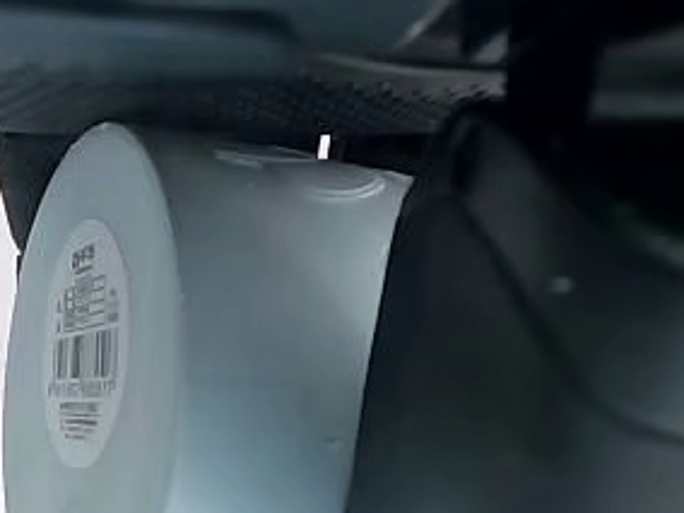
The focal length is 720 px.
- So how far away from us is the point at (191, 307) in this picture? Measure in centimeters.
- 6.9cm.
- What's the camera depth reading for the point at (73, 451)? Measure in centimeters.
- 8.0cm.
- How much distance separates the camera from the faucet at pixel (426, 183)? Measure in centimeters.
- Not found.
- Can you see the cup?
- Yes.
